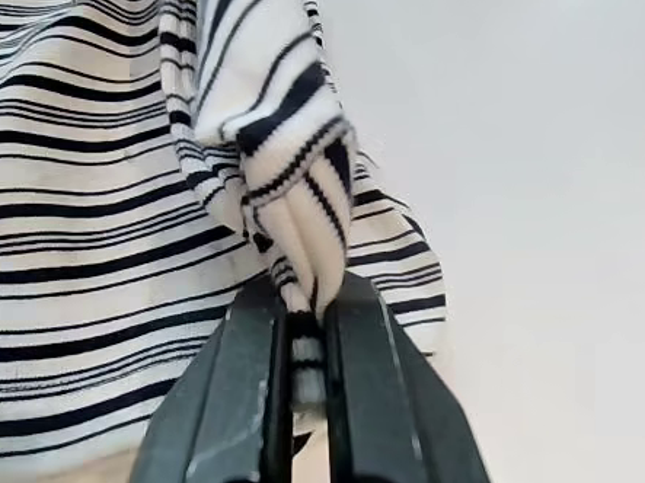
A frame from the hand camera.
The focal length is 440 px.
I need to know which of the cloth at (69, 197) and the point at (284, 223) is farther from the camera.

The cloth at (69, 197).

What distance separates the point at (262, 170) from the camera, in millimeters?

65 millimeters.

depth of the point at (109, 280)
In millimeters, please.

113 millimeters.

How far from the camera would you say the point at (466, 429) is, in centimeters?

5.8 centimeters.

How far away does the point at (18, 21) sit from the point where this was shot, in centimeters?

17.1 centimeters.

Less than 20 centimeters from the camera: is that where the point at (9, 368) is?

Yes.

